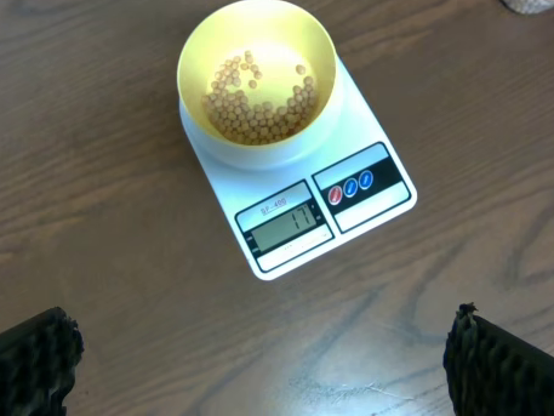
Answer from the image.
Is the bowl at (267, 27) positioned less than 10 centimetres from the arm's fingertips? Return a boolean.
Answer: false
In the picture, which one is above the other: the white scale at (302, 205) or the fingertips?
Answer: the white scale at (302, 205)
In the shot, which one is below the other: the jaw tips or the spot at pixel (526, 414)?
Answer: the spot at pixel (526, 414)
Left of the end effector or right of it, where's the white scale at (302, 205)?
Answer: right
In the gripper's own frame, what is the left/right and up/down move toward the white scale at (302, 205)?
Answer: 3.0 centimetres right, then 7.8 centimetres down
